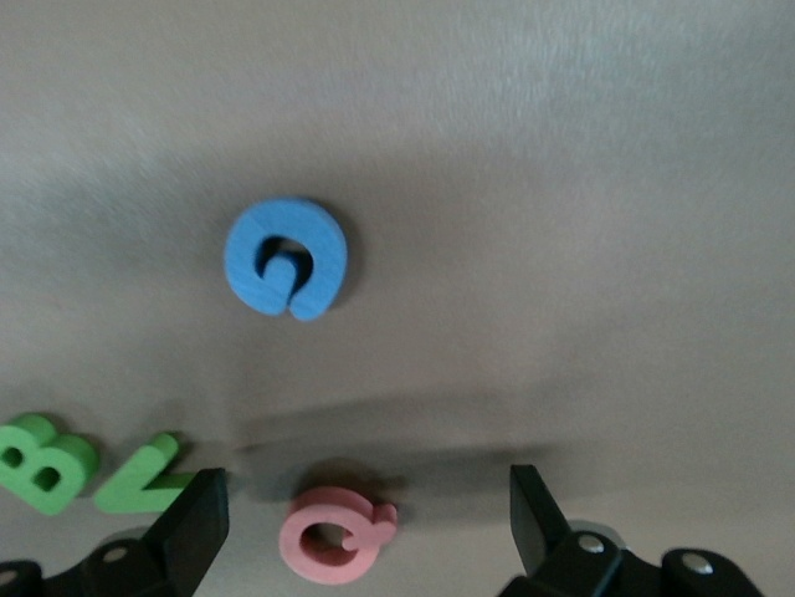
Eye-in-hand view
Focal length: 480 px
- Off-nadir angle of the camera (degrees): 17°
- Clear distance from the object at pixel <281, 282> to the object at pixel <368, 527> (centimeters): 6 centimeters
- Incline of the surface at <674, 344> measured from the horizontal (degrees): 0°
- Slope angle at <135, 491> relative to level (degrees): 2°
